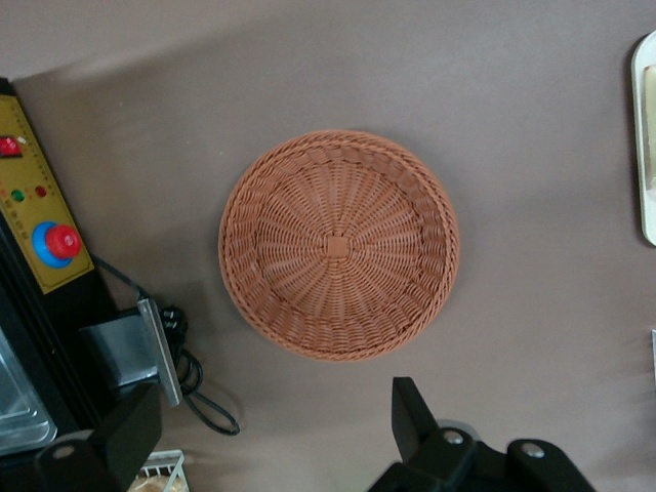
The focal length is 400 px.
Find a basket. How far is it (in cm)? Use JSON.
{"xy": [340, 243], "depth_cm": 52.6}
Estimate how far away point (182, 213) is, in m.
0.534
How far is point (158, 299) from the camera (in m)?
0.570
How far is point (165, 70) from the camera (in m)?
0.486
